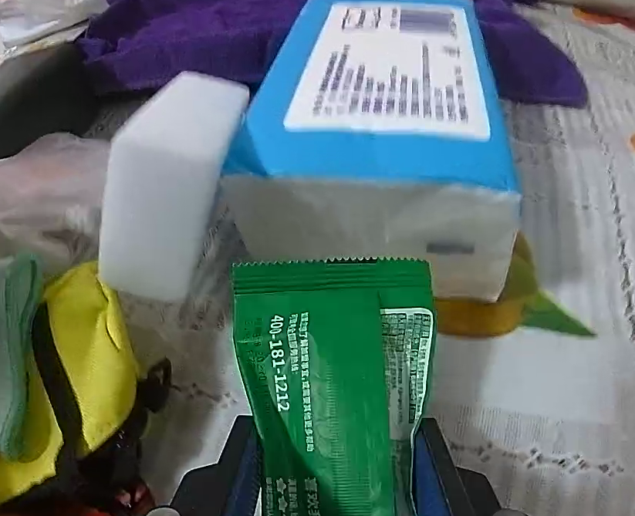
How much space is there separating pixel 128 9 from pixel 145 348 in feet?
1.242

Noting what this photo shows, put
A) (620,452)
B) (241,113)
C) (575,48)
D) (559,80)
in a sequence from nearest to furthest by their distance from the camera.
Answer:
1. (620,452)
2. (241,113)
3. (559,80)
4. (575,48)

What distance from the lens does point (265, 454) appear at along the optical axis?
0.341 ft

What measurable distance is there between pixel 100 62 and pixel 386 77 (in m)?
0.214

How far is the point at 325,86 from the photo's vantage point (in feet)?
0.518

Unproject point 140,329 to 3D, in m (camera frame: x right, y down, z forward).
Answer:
(-0.067, 0.026, 0.169)

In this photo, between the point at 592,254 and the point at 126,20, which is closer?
the point at 592,254

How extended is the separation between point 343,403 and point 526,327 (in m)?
0.079

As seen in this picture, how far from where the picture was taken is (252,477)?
0.095m

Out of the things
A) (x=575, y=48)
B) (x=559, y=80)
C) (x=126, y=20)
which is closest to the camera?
(x=559, y=80)

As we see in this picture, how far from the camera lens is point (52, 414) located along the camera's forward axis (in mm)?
119

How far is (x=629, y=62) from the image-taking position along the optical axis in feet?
0.940

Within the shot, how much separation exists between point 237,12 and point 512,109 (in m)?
0.261

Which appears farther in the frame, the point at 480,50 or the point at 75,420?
the point at 480,50

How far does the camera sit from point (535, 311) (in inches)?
6.10

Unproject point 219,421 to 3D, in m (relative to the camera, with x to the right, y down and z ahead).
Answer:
(-0.032, 0.051, 0.142)

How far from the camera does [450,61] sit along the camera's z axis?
16.4cm

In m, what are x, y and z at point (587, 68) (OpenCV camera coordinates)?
(0.186, -0.139, 0.277)

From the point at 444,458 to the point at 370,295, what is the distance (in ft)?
0.157

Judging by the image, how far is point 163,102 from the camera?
5.56 inches

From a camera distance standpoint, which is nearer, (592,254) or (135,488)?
(135,488)

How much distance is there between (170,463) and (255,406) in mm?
49

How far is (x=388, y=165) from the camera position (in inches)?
5.10
